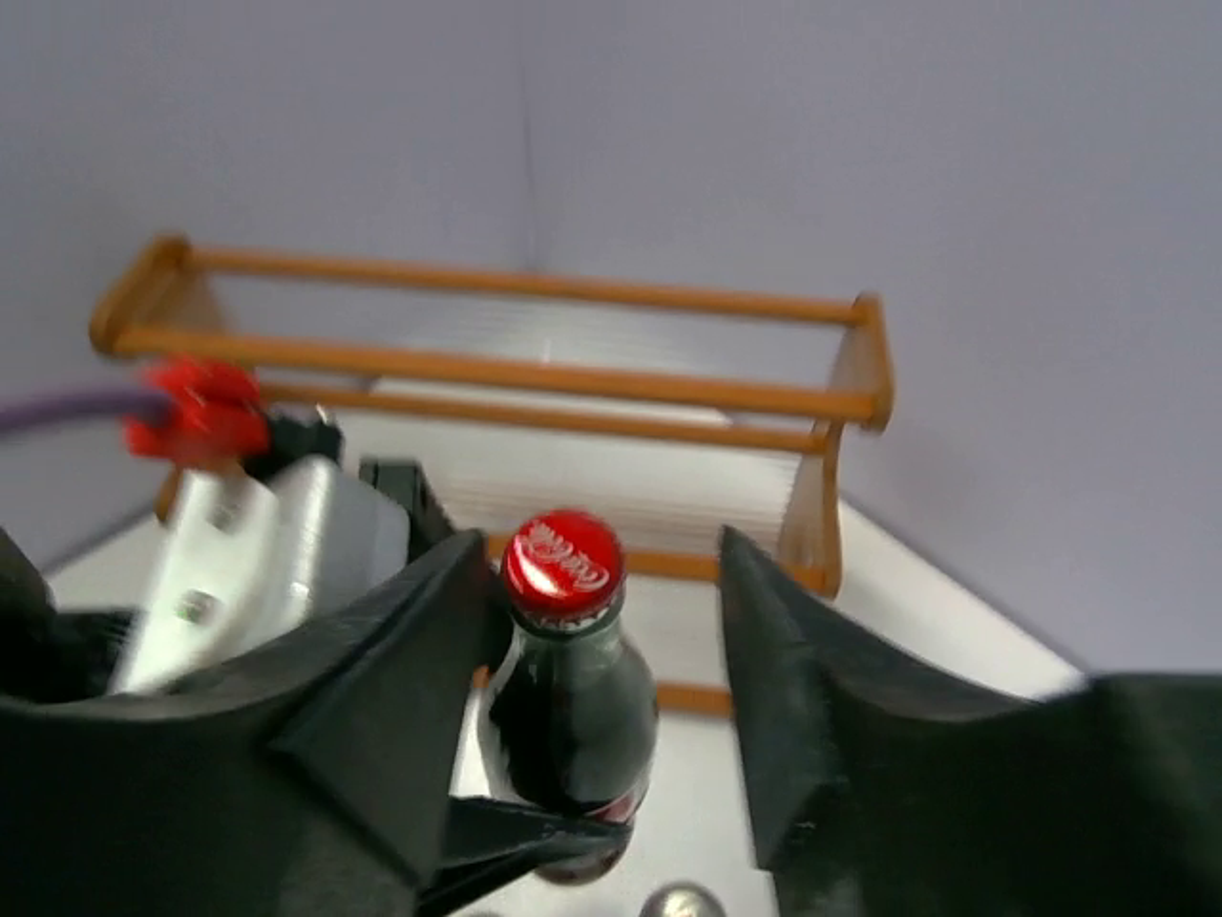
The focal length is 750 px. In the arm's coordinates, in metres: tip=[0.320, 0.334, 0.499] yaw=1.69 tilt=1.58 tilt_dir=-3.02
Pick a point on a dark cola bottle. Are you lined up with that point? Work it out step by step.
Dark cola bottle: at (569, 698)
Where the gripper would land if lowered straight down: (601, 659)
Gap right in the image ~ -0.009 m
Gap up in the image ~ -0.001 m
Image right, in the arm's axes = (cos(yaw), sin(yaw)) = (cos(1.69), sin(1.69)) = (-0.119, 0.993)
Image up, in the arm's axes = (-sin(yaw), cos(yaw)) = (-0.993, -0.119)
Move = gap right * image right + gap up * image up = -0.009 * (-0.119, 0.993) + (-0.001) * (-0.993, -0.119) = (0.002, -0.009) m
New position = tip + move = (0.320, 0.334) + (0.002, -0.009) = (0.322, 0.325) m
Distance to move = sqrt(0.002**2 + (-0.009)**2) = 0.009 m
Lined up (within 0.02 m)? 0.009 < 0.02, so yes
